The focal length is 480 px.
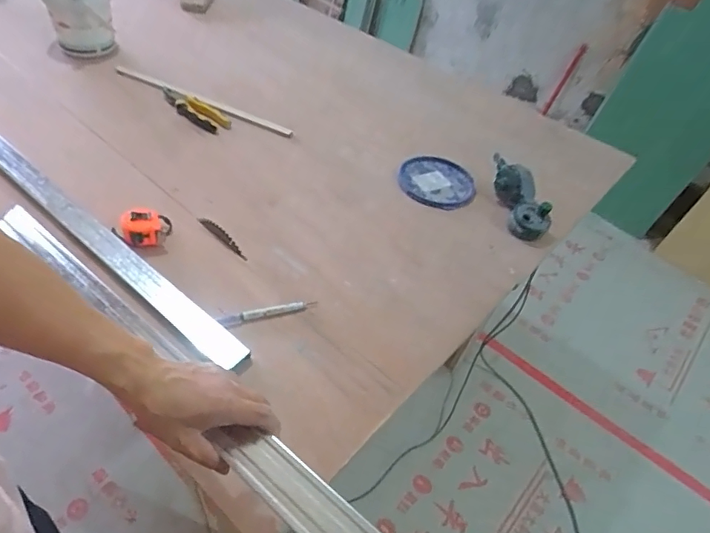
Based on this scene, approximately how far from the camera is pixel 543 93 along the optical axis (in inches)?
100.94

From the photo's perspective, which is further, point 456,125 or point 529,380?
point 529,380

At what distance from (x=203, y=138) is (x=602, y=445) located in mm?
1449

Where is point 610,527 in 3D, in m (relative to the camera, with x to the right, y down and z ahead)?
(0.702, 0.729, 1.374)

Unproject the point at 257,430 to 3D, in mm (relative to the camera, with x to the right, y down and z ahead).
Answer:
(-95, 158, 441)

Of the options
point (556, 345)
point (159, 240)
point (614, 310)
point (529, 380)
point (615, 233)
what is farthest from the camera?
point (615, 233)

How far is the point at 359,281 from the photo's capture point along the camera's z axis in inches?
31.26

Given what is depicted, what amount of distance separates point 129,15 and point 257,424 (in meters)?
1.422

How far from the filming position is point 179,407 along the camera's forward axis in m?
0.415

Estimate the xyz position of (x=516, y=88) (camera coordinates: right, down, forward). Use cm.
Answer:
(76.8, -85.3, 256.5)

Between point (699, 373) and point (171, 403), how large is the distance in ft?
6.485

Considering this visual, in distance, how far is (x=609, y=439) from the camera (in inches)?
61.63

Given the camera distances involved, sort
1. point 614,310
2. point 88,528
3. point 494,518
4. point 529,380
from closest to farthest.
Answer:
1. point 88,528
2. point 494,518
3. point 529,380
4. point 614,310

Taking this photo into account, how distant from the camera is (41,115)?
97.2 centimetres

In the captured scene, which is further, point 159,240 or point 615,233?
point 615,233

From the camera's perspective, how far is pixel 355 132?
1.112m

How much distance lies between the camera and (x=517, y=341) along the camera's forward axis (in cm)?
188.5

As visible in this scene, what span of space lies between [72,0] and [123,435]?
107.3cm

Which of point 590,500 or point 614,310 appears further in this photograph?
point 614,310

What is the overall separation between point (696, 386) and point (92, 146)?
2.013m

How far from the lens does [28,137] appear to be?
36.02 inches

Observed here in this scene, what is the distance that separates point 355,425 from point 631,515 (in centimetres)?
121.7

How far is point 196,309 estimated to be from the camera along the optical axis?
685mm
